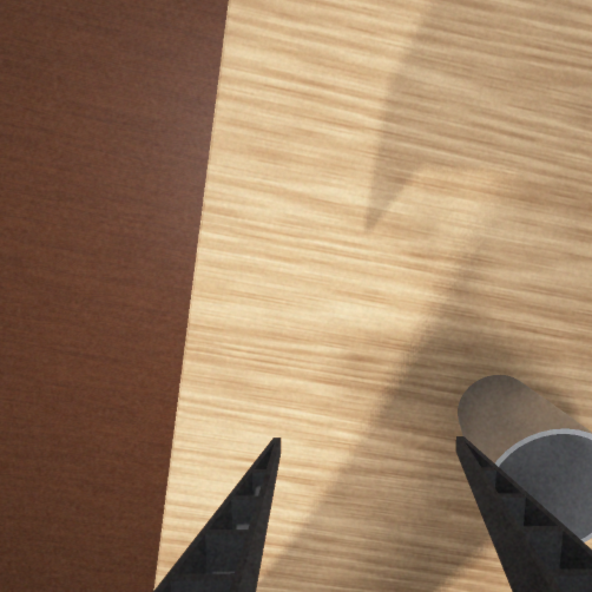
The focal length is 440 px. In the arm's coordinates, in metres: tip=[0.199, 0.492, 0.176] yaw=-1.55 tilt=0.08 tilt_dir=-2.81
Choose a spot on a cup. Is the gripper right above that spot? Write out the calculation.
Cup: pixel (545, 462)
Spot straight below the gripper: (348, 315)
Offset right in the picture ≈ 0.128 m
Offset up in the picture ≈ -0.092 m
Picture right, in the arm's axes = (cos(yaw), sin(yaw)) = (cos(-1.55), sin(-1.55)) = (0.021, -1.000)
Picture up, in the arm's axes = (-sin(yaw), cos(yaw)) = (1.000, 0.021)
Move = offset right × picture right + offset up × picture up = 0.128 × (0.021, -1.000) + (-0.092) × (1.000, 0.021) = (-0.089, -0.130) m
New position = tip + move = (0.199, 0.492) + (-0.089, -0.130) = (0.110, 0.362) m
Distance to move = √((-0.089)² + (-0.130)²) = 0.158 m
Lined up (within 0.02 m)? 0.158 ≥ 0.02, so no
